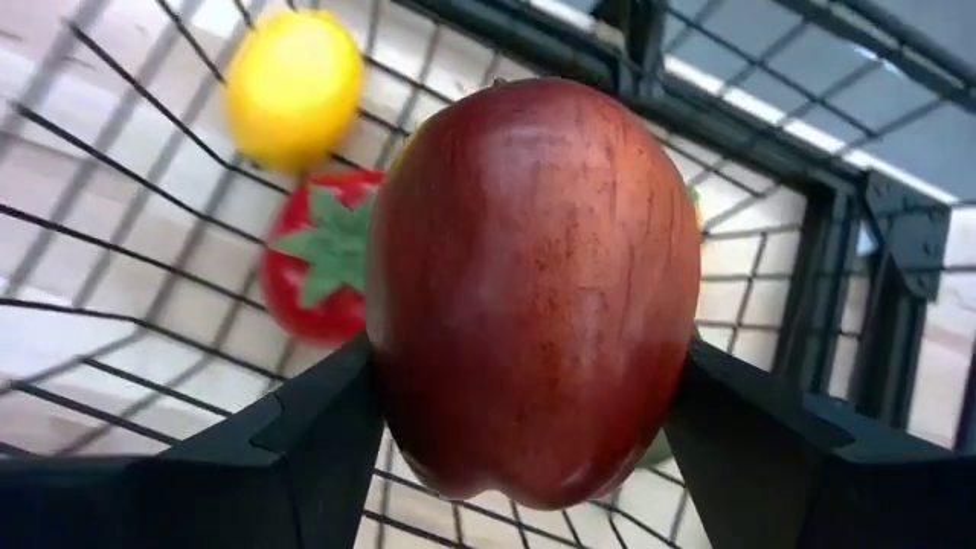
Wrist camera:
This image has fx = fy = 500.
Question: To place a cup beside the red tomato at pixel (327, 325) on the side away from the dark red apple, should it go left or right of the red tomato at pixel (327, 325) in the image?
[A] right
[B] left
Answer: B

Question: Which way should I push the red tomato at pixel (327, 325) to get it closer to the dark red apple: left or right, from the camera's view?
[A] right
[B] left
Answer: A

Question: Suppose a depth sensor's output is colored so far things are bright and near things are dark. Which of the red tomato at pixel (327, 325) or the dark red apple shows up brighter?
[A] the dark red apple
[B] the red tomato
Answer: B

Question: Does the dark red apple fail to be farther from the lens than the red tomato at pixel (327, 325)?
[A] no
[B] yes
Answer: B

